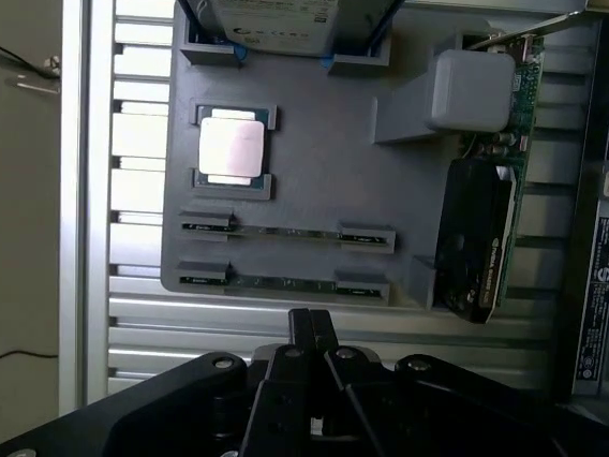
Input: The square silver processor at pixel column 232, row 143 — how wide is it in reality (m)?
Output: 0.04 metres
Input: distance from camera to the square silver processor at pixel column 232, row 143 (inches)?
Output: 11 inches
